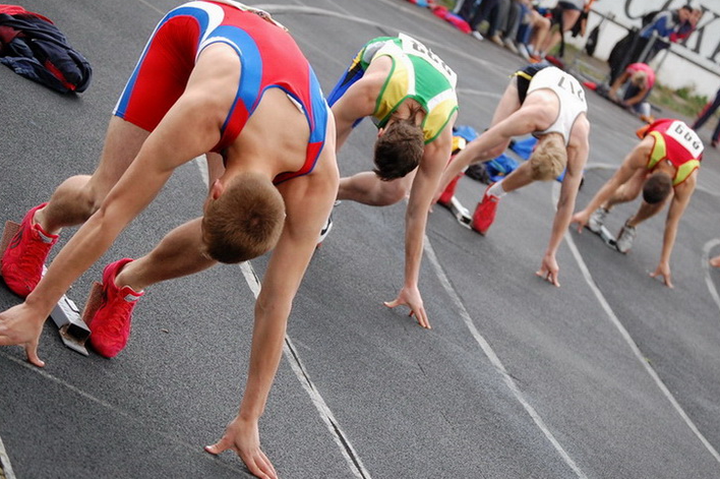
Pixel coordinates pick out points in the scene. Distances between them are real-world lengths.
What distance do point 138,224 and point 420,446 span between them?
223 cm

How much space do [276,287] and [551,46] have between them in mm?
19264

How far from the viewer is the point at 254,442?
177 inches

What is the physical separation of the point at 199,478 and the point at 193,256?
97 cm

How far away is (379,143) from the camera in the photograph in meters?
5.96

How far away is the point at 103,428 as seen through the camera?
14.1 feet

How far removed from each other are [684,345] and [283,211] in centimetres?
738

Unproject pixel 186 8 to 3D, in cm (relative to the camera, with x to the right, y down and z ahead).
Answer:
(-79, -106, 465)

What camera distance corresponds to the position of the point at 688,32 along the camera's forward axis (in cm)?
2330

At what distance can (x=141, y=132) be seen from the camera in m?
4.61

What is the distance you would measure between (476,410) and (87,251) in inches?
130

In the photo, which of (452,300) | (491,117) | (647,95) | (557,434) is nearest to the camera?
(557,434)

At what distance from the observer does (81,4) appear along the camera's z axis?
9.90 m

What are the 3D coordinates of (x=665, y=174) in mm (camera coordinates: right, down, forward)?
(3313, -705, 10934)

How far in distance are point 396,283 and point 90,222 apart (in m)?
4.01

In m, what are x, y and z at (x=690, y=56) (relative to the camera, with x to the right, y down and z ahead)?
(8.56, -4.75, 26.20)

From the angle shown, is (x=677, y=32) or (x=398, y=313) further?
(x=677, y=32)

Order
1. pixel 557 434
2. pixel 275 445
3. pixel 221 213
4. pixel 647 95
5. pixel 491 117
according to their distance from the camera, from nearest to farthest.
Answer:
pixel 221 213 < pixel 275 445 < pixel 557 434 < pixel 491 117 < pixel 647 95

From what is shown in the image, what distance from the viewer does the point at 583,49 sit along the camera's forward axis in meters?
24.5

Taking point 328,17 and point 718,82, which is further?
point 718,82

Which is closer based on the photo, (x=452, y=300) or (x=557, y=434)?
(x=557, y=434)

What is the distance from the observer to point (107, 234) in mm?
3952

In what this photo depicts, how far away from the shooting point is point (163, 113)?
4.69 metres
